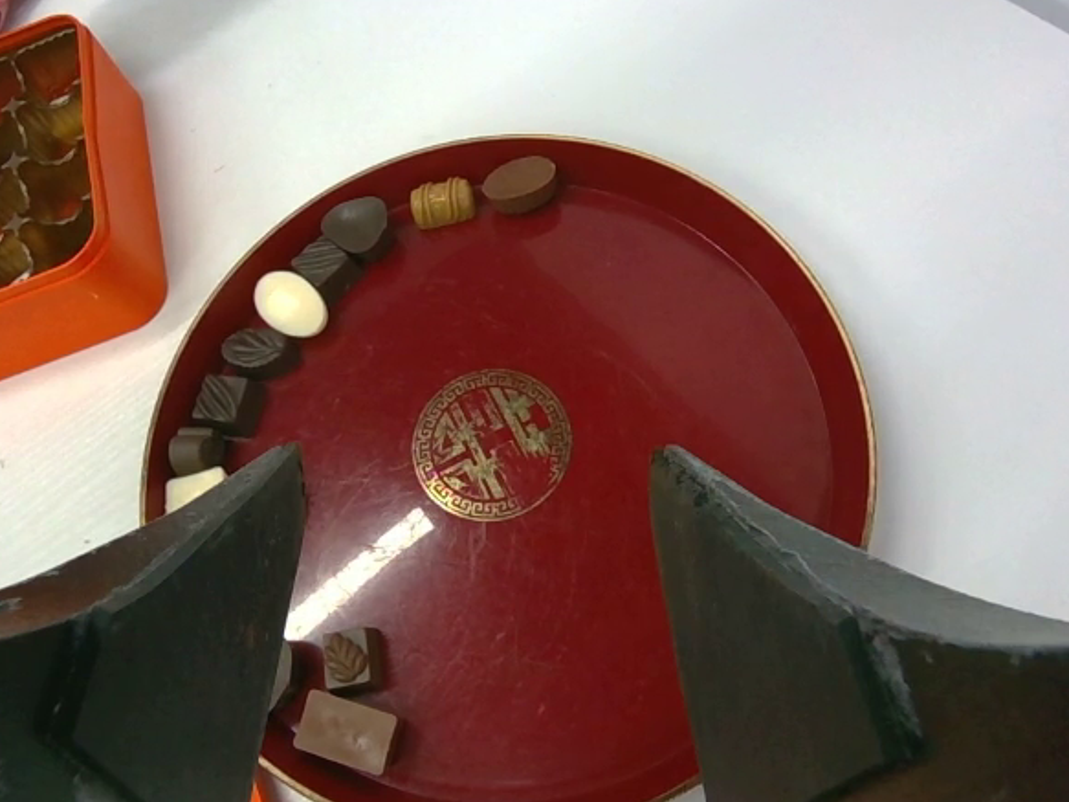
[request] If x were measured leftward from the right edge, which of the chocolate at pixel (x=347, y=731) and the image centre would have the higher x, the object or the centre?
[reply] the object
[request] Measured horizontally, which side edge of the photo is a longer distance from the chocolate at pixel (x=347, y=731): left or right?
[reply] right
